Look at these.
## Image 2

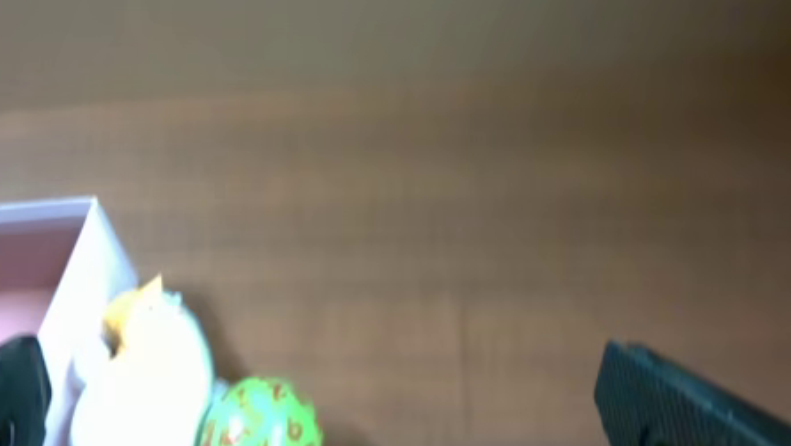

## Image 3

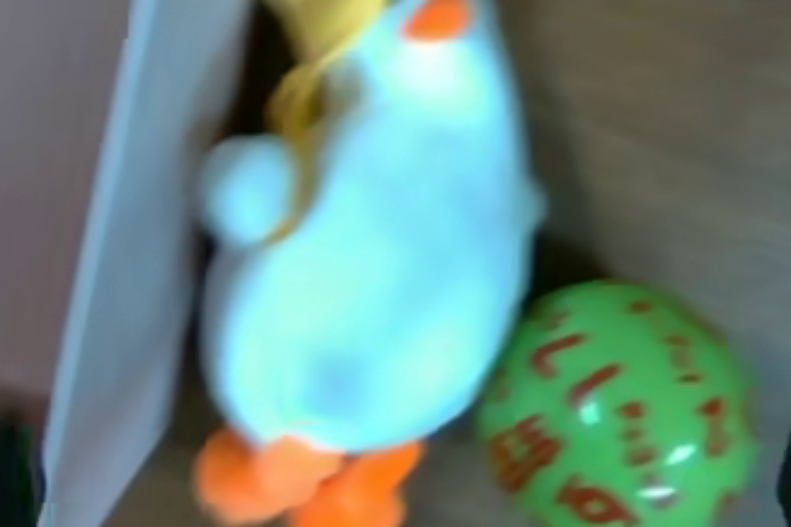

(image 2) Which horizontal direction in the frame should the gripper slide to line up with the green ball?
Left
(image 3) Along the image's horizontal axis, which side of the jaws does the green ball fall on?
Right
